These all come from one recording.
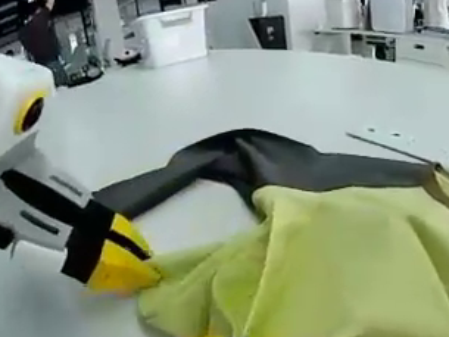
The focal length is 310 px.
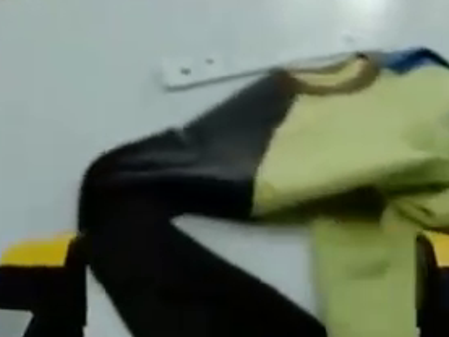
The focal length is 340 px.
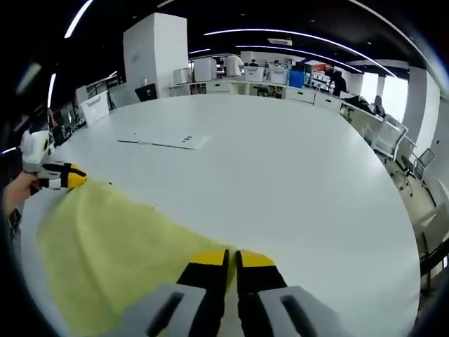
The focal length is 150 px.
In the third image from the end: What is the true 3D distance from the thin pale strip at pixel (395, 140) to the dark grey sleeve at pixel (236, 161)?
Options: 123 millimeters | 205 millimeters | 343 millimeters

205 millimeters

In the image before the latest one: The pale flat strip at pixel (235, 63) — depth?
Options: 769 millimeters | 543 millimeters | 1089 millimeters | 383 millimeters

383 millimeters

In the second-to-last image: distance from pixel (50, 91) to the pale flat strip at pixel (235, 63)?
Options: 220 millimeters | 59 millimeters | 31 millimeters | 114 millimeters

220 millimeters

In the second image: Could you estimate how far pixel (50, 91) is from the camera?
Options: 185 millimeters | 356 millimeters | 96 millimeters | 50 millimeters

356 millimeters

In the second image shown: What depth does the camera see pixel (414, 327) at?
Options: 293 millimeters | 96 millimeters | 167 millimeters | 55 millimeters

167 millimeters

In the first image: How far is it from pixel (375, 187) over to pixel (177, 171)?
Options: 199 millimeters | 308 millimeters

199 millimeters

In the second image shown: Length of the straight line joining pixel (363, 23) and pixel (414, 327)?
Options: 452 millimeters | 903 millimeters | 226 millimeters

452 millimeters

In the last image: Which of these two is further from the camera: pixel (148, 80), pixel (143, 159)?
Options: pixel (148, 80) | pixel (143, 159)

pixel (148, 80)

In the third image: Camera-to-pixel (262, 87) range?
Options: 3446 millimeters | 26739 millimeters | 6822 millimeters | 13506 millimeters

3446 millimeters

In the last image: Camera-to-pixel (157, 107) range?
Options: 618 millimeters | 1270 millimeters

618 millimeters

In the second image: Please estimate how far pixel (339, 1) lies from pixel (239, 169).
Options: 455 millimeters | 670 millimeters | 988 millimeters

455 millimeters

